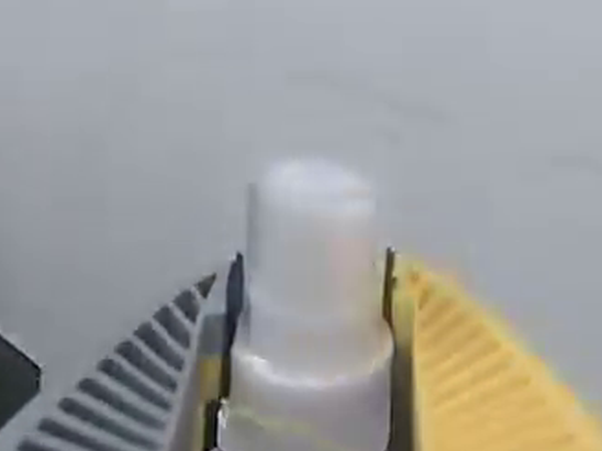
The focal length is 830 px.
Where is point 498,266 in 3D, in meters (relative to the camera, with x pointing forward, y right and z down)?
(0.482, 0.114, 0.024)

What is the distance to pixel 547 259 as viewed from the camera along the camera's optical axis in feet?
1.515

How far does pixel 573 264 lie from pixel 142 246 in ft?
1.204

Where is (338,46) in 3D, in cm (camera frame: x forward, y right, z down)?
(53.0, 2.4, -11.5)

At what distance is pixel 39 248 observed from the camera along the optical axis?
0.789 m

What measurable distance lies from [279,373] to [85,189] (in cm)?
63.6

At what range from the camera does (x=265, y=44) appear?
1.874ft

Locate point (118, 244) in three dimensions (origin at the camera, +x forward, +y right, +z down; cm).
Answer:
(71.2, -15.2, 1.5)

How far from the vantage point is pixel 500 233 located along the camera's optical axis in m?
0.478

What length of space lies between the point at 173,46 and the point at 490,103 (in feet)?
0.891

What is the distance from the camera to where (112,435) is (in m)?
0.094

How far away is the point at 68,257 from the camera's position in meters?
0.762

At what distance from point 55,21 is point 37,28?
2.9 cm

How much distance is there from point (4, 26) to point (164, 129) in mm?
230

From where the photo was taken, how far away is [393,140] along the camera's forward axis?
0.513 metres

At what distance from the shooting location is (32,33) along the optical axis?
74.5 centimetres

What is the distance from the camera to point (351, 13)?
51.9cm

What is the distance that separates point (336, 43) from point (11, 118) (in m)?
0.388
